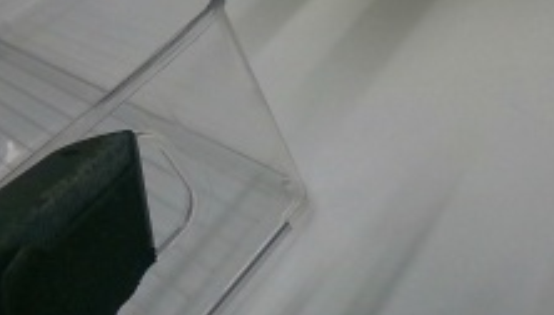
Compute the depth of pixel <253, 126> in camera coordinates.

14.8 centimetres

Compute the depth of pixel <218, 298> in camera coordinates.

16.6 centimetres

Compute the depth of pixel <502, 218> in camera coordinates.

15.0 centimetres

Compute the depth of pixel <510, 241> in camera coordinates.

14.4 centimetres

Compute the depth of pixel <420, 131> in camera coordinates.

18.3 centimetres

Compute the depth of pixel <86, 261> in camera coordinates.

7.6 centimetres

